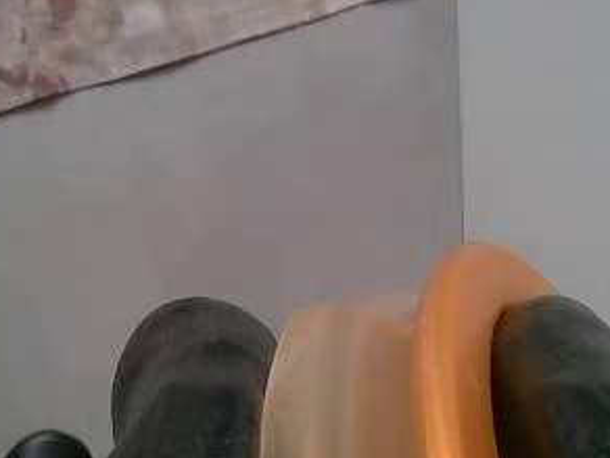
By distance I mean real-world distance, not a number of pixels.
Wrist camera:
line length the spot at pixel column 3, row 272 to the spot at pixel column 120, row 82: 17 cm
the spot at pixel column 120, row 82 depth estimate: 65 cm
the spot at pixel column 548, row 84 camera distance: 63 cm
the spot at pixel column 28, row 247 observed depth: 63 cm
camera range to the spot at pixel column 218, row 70: 67 cm
direct distance the spot at pixel column 57, row 118–the spot at pixel column 349, row 88: 24 cm
